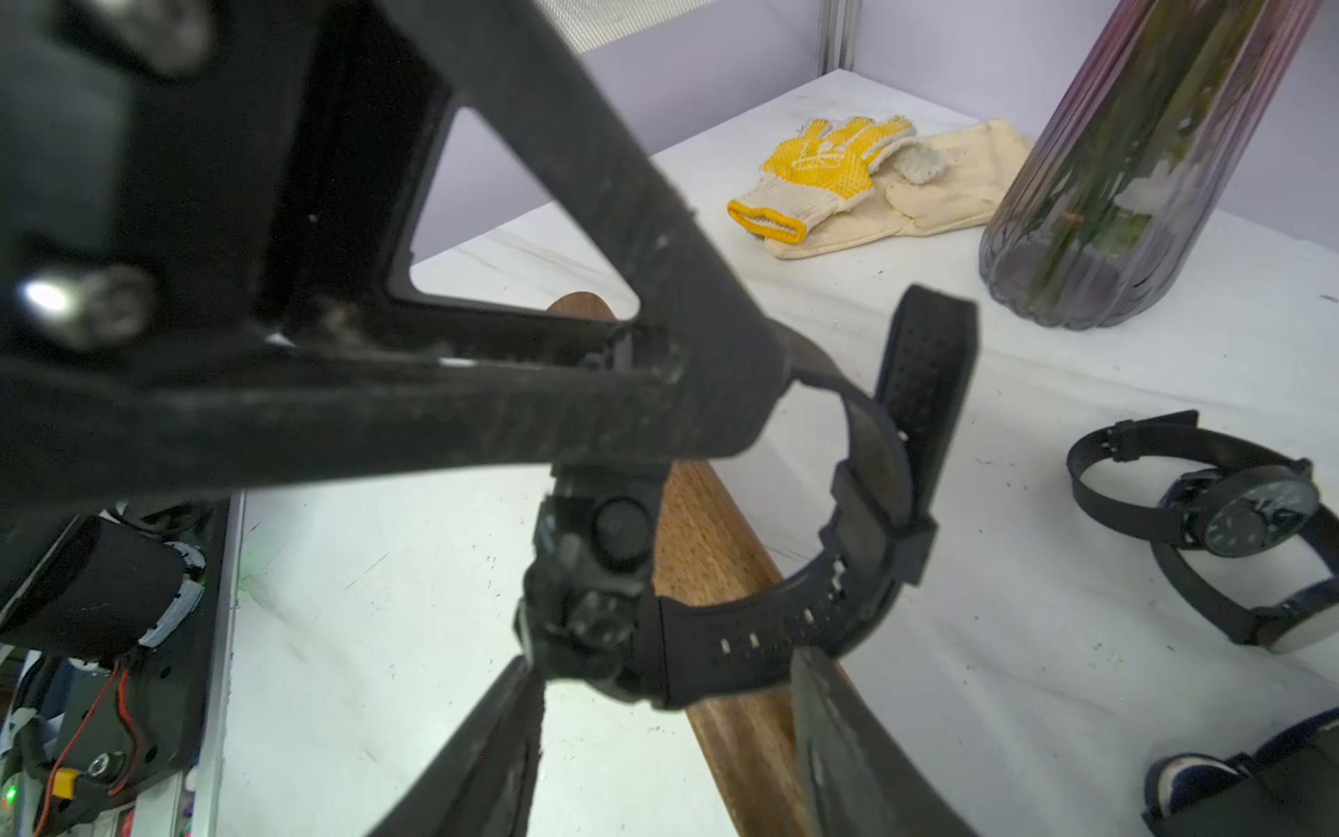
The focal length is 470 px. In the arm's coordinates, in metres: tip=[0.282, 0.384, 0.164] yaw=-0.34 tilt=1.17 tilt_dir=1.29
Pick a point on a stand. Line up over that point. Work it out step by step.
Stand: pixel (695, 535)
Where the gripper would land: (666, 682)
Offset right in the picture: about 0.004 m
Offset up in the picture: about 0.057 m
Picture right, in the arm's axes = (cos(yaw), sin(yaw)) = (cos(-0.34), sin(-0.34)) = (0.943, -0.333)
Picture up, in the arm's axes = (-sin(yaw), cos(yaw)) = (0.333, 0.943)
Move = offset right * picture right + offset up * picture up = 0.004 * (0.943, -0.333) + 0.057 * (0.333, 0.943) = (0.023, 0.052) m
Target = tip + move = (0.282, 0.384) + (0.023, 0.052) = (0.305, 0.436) m
Length of the move = sqrt(0.023^2 + 0.052^2) = 0.057 m
Lined up before the move (within 0.02 m)? 0.057 >= 0.02, so no
